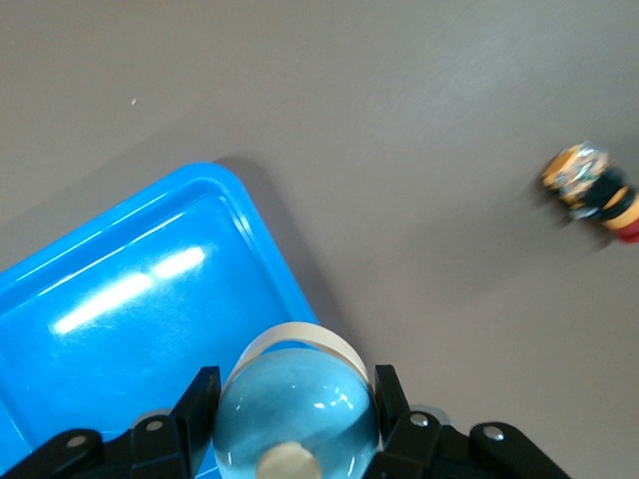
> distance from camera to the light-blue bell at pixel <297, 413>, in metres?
0.122 metres
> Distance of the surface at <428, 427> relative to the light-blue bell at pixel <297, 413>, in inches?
1.6 inches
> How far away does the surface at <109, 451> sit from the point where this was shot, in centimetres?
10.7 centimetres
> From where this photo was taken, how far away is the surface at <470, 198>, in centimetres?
30.1 centimetres
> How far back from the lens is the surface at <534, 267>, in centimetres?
30.4 centimetres
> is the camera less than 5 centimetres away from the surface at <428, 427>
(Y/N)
N
